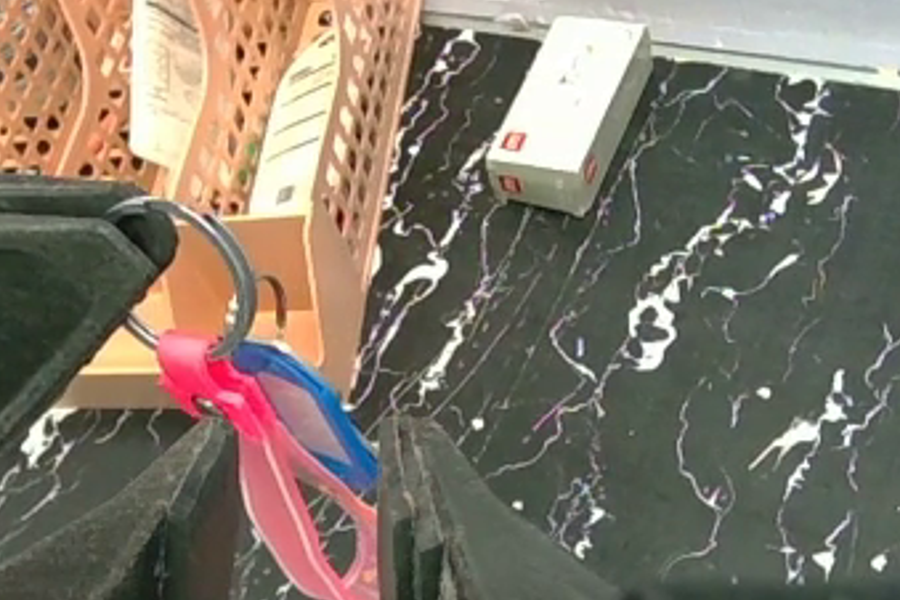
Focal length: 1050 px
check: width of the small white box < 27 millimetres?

No

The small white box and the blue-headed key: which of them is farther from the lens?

small white box

